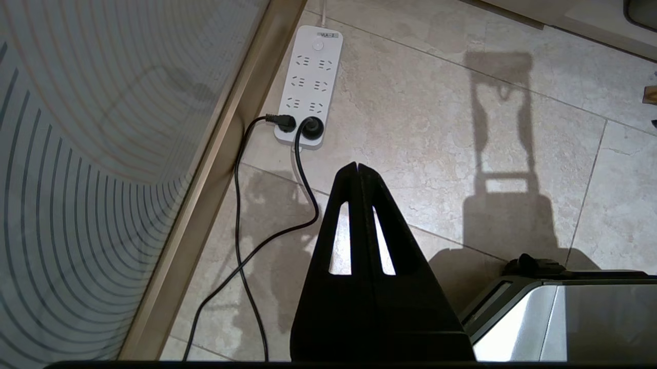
What's the depth of the point at (547,185) in this frame, in centimeters? Roughly is fine. Say it as you would aloud. Sixty-two centimetres
How much distance separates the camera from the white power strip @ (310,87), in centimeters? Roughly is fine. Say it as you would aloud. Sixty centimetres
What distance is the point at (193,218) from the camera at, in centimeters? Roughly is fine. Say it as you would aloud. Fifty centimetres
From where this photo was taken, how far away is the point at (408,134), in centimeters? Roughly is fine. Say it as you would aloud. Sixty-three centimetres
Depth reading at the point at (46,325), in centimeters? Roughly is fine. Say it as you would aloud. Thirty-one centimetres
